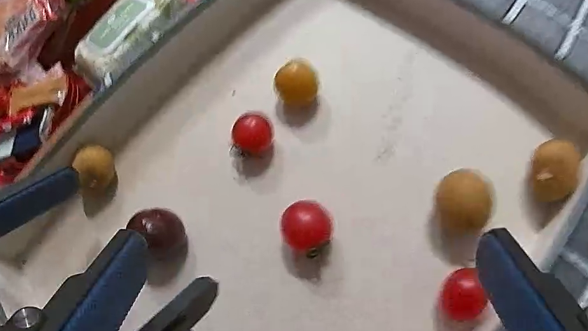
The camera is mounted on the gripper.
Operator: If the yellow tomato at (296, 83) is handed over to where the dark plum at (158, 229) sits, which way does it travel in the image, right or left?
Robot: left
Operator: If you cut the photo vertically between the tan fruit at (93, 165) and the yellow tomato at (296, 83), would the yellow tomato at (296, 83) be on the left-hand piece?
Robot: no
